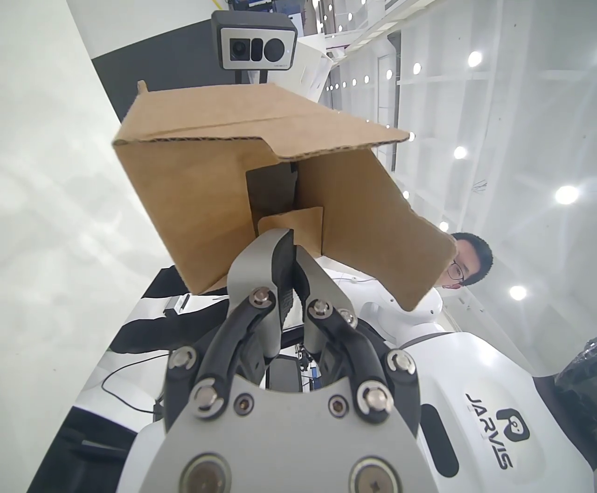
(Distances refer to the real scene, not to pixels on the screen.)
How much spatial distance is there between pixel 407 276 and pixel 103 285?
0.464m

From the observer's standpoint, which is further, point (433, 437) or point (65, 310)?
point (65, 310)

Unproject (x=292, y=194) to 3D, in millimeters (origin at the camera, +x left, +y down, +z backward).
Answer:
(-1, -36, -147)

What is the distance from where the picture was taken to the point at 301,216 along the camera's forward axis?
132mm

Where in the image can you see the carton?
[210, 186]

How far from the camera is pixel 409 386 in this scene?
67mm

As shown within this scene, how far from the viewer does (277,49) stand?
0.181 metres

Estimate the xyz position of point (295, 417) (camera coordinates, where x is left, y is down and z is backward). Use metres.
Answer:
(-0.001, 0.043, -0.056)

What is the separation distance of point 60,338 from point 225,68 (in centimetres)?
39.6

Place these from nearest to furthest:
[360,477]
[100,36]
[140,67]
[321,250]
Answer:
[360,477] < [321,250] < [140,67] < [100,36]

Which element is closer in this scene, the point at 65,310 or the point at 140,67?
the point at 65,310

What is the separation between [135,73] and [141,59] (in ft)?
0.173

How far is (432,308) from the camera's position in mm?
405

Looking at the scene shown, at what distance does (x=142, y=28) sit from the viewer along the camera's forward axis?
158.2 cm

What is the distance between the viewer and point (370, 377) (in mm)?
65

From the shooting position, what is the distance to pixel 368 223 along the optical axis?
0.327 ft

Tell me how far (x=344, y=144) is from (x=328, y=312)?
0.060 meters

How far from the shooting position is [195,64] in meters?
0.812
